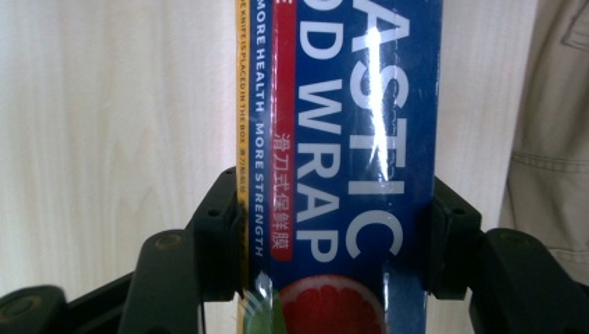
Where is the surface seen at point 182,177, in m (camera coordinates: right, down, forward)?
(-0.075, 0.007, 0.201)

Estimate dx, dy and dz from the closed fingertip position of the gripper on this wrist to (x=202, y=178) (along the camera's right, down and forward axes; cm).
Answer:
(-7.1, 0.0, 8.8)

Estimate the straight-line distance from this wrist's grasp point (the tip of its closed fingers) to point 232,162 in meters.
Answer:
0.100

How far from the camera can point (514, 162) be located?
0.818ft

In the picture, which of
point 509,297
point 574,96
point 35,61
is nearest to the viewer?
point 509,297

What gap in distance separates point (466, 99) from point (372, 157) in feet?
0.498

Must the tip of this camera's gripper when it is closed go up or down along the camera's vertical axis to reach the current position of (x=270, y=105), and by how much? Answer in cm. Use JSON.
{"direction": "up", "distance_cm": 2.3}

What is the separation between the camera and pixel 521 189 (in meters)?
0.246

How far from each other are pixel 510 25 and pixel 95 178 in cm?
28.3

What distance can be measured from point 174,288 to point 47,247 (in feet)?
0.726

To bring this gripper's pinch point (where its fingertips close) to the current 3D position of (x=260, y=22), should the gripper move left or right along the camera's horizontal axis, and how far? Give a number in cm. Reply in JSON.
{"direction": "left", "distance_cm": 1.8}

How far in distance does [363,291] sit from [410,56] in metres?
0.059

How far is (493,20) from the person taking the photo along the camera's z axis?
0.181 m

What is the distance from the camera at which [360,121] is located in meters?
0.073

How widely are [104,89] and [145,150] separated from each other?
0.150 feet

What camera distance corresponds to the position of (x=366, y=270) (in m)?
0.075

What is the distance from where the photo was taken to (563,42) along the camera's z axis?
213 mm

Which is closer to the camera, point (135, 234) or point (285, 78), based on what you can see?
point (285, 78)

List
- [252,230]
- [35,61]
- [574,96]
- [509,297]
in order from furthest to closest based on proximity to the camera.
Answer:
[574,96]
[35,61]
[252,230]
[509,297]

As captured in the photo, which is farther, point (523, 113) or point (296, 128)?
point (523, 113)

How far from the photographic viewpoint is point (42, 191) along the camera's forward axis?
0.670 feet

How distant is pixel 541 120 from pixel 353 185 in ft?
0.794

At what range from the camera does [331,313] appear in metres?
0.075

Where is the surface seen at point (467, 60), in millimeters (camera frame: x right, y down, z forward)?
(107, -66, 185)

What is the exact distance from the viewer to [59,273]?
0.214 metres

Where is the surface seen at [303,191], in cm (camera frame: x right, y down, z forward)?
(0.2, 0.6, 7.3)

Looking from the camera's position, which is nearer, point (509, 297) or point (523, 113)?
point (509, 297)
